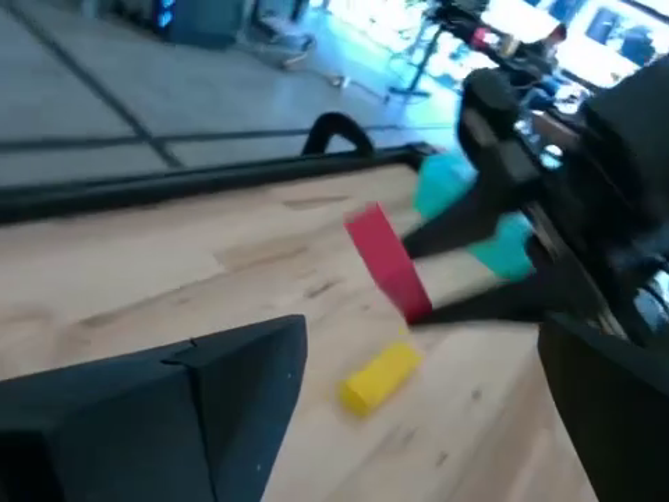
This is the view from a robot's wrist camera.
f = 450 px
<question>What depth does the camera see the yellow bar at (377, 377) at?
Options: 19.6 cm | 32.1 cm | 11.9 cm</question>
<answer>32.1 cm</answer>
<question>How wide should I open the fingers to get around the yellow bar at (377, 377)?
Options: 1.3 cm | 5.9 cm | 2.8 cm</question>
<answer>2.8 cm</answer>
